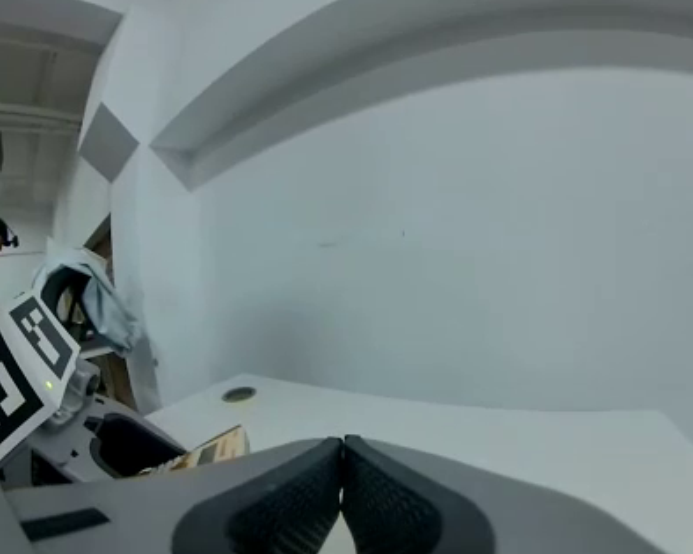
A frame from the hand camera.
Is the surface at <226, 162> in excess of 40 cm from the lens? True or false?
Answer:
True
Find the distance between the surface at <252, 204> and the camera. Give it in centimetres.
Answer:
Approximately 70.4 cm
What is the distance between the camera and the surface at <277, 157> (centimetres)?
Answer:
Approximately 65.2 cm
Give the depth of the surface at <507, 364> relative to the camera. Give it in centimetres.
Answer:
Approximately 41.5 cm
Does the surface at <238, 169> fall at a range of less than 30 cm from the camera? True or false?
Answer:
False
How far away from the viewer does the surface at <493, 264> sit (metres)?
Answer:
Approximately 0.425 m
